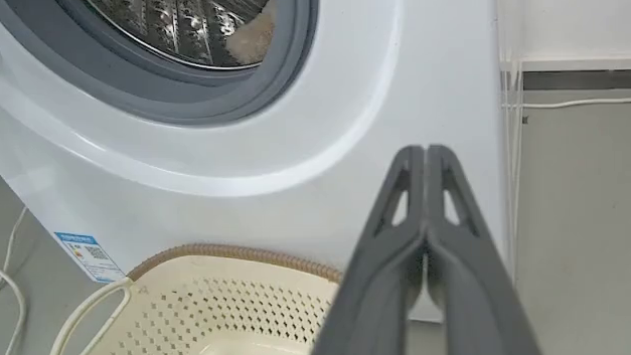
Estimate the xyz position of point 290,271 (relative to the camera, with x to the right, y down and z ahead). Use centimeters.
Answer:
(-2.6, 10.1, 56.8)

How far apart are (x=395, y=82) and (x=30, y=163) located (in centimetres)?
46.9

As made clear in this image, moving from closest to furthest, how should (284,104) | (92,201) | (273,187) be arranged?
1. (284,104)
2. (273,187)
3. (92,201)

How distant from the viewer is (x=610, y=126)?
77.2cm

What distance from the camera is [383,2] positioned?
344 millimetres

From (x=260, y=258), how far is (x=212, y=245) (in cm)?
6.5

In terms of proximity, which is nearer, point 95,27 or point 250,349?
point 95,27

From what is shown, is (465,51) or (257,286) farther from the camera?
(257,286)

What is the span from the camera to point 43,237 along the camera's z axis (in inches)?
38.43

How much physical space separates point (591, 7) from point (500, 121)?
0.564m

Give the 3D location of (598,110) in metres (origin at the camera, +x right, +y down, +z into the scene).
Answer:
(0.505, -0.119, 0.805)

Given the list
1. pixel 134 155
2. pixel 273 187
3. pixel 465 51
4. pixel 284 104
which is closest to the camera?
pixel 465 51

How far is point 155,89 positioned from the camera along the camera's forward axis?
53.4 cm

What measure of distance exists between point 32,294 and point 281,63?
672 mm

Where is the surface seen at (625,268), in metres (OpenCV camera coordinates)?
(0.398, 0.121, 0.587)

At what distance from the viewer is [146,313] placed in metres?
0.633

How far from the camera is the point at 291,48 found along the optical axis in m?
0.403

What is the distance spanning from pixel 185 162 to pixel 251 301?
194 millimetres

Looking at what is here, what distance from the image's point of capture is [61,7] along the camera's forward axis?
21.49 inches

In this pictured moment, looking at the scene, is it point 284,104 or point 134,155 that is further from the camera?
point 134,155

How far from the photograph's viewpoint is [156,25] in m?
0.591

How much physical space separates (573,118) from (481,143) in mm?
547

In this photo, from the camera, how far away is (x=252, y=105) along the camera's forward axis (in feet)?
1.523
